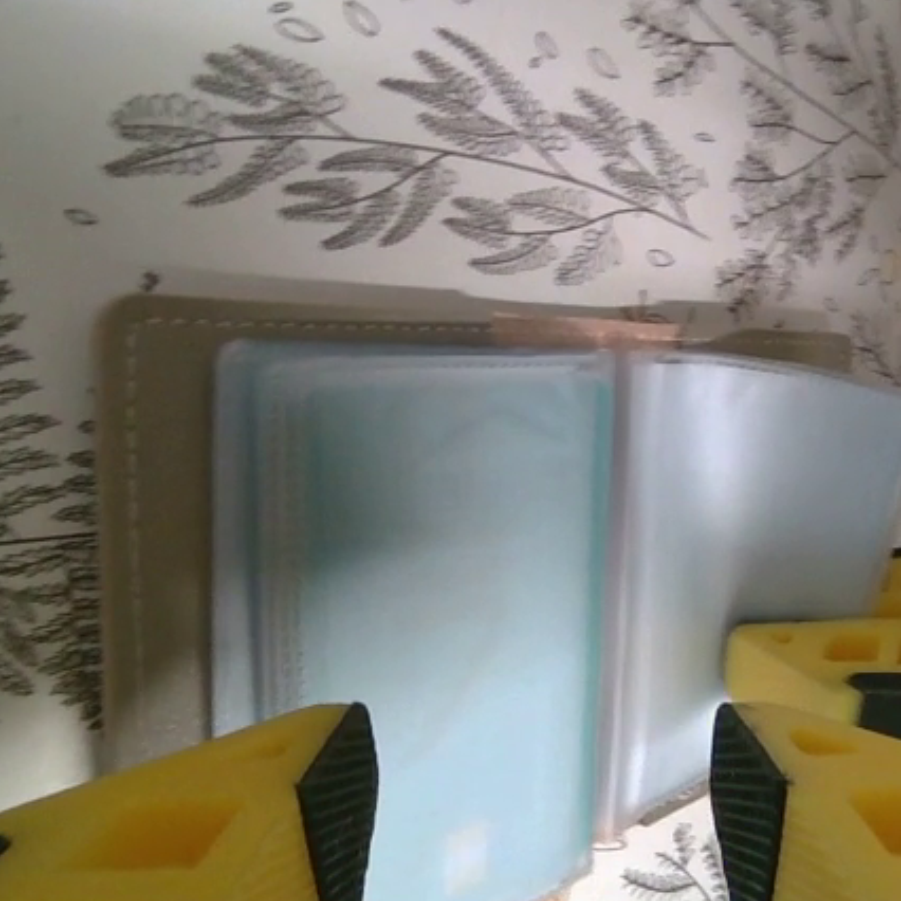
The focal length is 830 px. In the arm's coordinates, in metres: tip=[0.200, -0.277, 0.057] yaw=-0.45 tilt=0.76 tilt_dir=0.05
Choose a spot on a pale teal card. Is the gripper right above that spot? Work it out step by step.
Pale teal card: pixel (447, 565)
Spot straight below the gripper: (373, 646)
Offset right in the image: about 0.013 m
Offset up in the image: about 0.011 m
Image right, in the arm's axes = (cos(yaw), sin(yaw)) = (cos(-0.45), sin(-0.45)) = (0.900, -0.435)
Image up, in the arm's axes = (-sin(yaw), cos(yaw)) = (0.435, 0.900)
Move = offset right * image right + offset up * image up = 0.013 * (0.900, -0.435) + 0.011 * (0.435, 0.900) = (0.016, 0.004) m
Goal = tip + move = (0.200, -0.277) + (0.016, 0.004) = (0.216, -0.273) m
Distance to move = sqrt(0.016^2 + 0.004^2) = 0.016 m
Lined up (within 0.02 m)? 0.016 < 0.02, so yes
